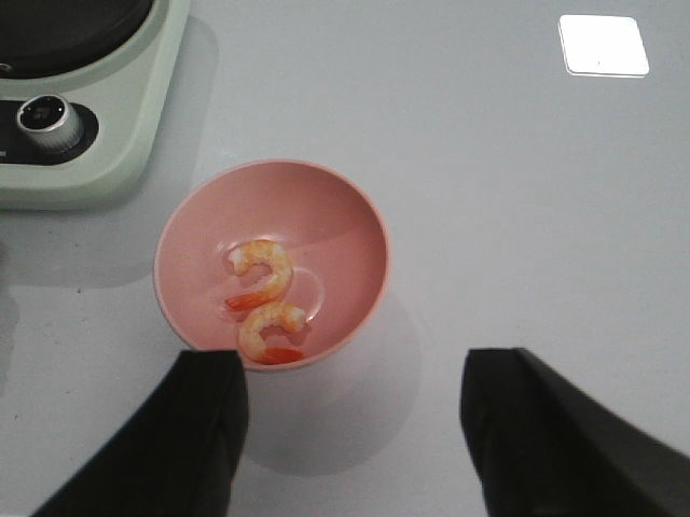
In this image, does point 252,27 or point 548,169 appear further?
point 252,27

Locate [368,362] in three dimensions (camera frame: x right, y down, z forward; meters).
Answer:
(0.016, 0.073, 0.333)

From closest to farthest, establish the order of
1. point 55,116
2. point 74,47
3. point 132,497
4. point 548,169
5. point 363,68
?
point 132,497 → point 55,116 → point 74,47 → point 548,169 → point 363,68

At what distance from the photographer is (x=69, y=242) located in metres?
0.374

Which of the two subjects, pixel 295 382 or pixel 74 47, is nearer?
pixel 295 382

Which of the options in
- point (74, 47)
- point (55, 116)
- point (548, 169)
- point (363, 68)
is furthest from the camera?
point (363, 68)

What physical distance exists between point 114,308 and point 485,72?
34.2cm

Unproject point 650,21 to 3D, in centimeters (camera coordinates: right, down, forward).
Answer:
(27.5, -20.1, 47.7)

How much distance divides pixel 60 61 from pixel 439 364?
1.053ft

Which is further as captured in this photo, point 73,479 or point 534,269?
point 534,269

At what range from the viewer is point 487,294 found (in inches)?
13.94

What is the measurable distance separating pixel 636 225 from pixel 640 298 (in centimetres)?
5.7

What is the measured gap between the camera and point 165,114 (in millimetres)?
428

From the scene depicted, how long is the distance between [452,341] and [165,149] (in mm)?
258

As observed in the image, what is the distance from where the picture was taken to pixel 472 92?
43.8cm

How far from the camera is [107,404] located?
0.323 meters

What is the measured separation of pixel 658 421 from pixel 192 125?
380 millimetres

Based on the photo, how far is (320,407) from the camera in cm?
32.1

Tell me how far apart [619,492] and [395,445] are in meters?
0.254

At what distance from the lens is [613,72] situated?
1.468 feet

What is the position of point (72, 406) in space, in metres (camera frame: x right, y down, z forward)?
(-0.162, 0.097, 0.322)

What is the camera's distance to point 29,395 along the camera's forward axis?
0.325m

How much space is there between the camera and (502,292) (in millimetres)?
355
